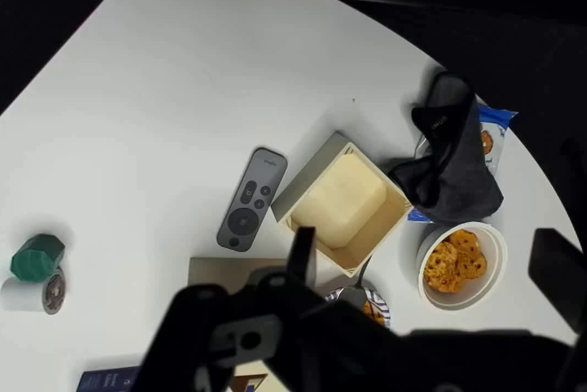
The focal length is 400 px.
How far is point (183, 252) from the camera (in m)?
0.523
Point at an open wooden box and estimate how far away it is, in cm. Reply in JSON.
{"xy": [309, 176], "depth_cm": 50.7}
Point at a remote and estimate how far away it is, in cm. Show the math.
Pixel: (252, 200)
Opposite edges: (230, 249), (273, 151)
Apparent span = √((273 − 230)² + (249 − 151)²) = 107 px
Actual span ≈ 14.4 cm
Distance from the camera = focal length × actual span / apparent span = 400 × 14.4 / 107 = 53.8 cm
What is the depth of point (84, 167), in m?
0.455
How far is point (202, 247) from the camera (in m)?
0.529
